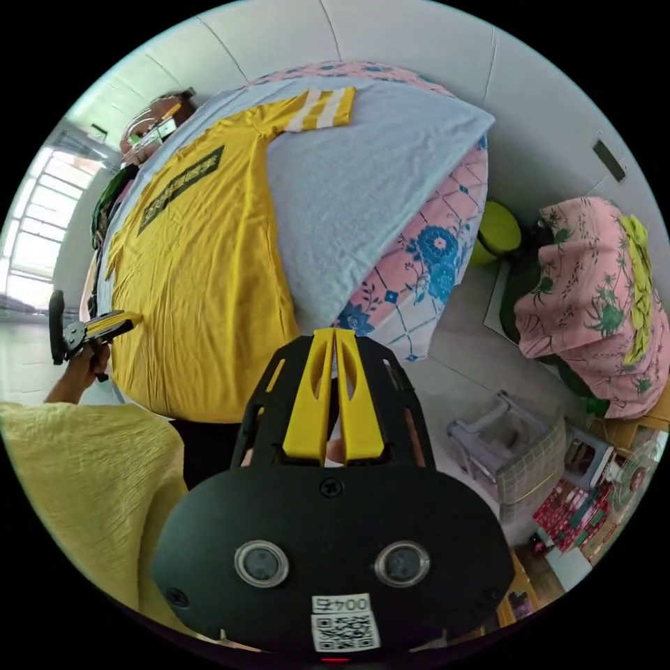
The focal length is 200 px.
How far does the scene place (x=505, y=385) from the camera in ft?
2.988

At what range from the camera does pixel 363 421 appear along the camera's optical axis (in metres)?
0.068

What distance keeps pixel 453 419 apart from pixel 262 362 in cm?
117.5

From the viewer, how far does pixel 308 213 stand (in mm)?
226

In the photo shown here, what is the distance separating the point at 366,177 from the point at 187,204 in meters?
0.367

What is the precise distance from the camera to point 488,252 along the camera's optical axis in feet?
2.475

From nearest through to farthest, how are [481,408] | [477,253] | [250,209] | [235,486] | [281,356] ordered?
1. [235,486]
2. [281,356]
3. [250,209]
4. [477,253]
5. [481,408]

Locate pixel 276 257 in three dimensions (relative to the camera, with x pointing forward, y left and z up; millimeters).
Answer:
(225, 75, 101)

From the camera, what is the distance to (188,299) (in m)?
0.258

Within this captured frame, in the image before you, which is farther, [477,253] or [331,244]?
[477,253]

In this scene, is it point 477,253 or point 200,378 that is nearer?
point 200,378

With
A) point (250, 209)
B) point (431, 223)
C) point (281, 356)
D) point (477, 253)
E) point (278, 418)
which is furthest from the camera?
point (477, 253)

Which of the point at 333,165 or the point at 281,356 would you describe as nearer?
the point at 281,356

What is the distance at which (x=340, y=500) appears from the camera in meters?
0.042

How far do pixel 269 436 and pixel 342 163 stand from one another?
0.338 metres

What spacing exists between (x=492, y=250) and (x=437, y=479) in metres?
1.120

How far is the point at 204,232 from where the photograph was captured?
25.8cm

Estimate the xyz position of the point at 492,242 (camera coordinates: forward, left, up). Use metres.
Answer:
(0.688, -0.748, 0.462)

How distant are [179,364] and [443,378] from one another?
1161 mm

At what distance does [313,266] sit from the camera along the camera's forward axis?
0.221m

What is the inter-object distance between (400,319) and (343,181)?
0.208 metres

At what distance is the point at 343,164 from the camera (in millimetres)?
221

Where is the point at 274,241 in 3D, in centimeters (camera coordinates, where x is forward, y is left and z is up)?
(22.8, 8.1, 12.6)
